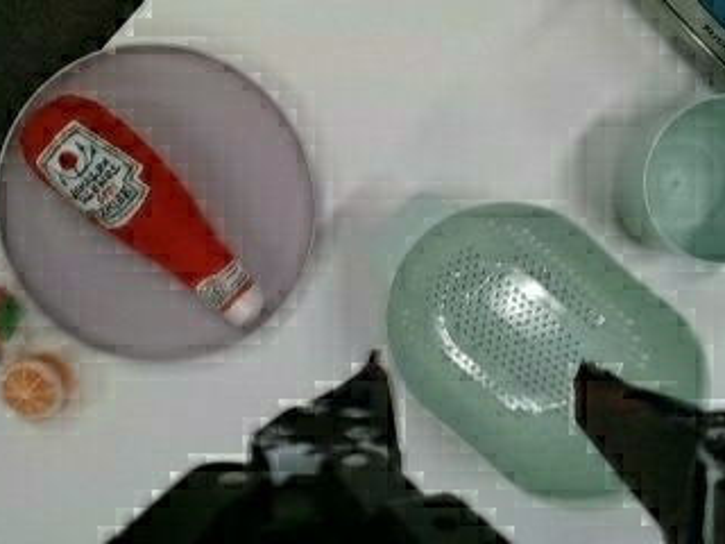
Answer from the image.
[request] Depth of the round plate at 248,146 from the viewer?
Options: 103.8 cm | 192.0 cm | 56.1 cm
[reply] 56.1 cm
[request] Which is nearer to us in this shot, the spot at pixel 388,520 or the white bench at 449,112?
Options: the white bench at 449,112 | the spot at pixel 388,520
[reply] the spot at pixel 388,520
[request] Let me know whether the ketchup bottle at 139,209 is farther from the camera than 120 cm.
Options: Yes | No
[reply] No
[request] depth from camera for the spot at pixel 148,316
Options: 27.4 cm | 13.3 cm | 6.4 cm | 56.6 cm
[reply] 56.6 cm
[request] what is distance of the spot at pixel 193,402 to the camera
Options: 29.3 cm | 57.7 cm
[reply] 57.7 cm
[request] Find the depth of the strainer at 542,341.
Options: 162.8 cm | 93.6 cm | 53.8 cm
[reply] 53.8 cm
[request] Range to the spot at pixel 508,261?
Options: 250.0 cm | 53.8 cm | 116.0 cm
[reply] 53.8 cm
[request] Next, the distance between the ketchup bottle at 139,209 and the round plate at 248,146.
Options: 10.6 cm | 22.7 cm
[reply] 10.6 cm
